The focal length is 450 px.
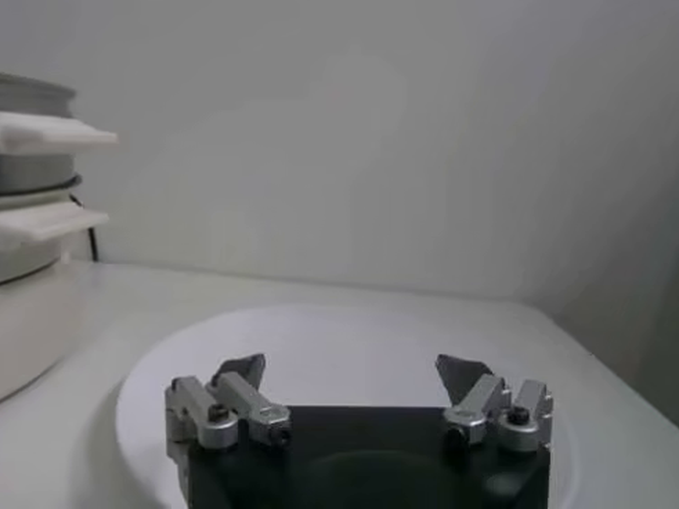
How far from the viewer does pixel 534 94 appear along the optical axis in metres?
0.57

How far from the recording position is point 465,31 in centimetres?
54.9

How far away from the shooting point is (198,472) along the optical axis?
0.13m

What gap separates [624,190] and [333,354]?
0.46 meters

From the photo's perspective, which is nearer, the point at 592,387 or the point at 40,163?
the point at 40,163

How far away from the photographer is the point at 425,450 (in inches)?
5.56

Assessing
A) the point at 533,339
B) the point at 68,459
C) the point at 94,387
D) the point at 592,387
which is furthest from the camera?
the point at 533,339

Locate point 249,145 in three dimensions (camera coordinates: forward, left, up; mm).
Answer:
(588, 117, 141)

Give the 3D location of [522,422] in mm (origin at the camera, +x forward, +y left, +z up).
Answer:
(148, -60, -55)

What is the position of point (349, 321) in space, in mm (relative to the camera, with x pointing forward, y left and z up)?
(472, -10, -70)

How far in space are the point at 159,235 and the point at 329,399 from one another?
385 mm

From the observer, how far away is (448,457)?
0.14 m

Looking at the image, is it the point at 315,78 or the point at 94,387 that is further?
the point at 315,78

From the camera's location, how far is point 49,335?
34.0cm

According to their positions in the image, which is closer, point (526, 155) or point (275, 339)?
point (275, 339)

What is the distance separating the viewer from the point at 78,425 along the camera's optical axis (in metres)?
0.30

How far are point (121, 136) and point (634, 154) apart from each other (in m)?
0.67

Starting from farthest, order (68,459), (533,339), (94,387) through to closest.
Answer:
(533,339)
(94,387)
(68,459)

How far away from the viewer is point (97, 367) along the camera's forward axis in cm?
36.8

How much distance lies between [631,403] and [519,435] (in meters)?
0.34

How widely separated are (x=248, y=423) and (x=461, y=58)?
1.760 ft

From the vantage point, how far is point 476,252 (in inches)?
24.76

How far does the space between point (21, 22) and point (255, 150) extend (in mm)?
327
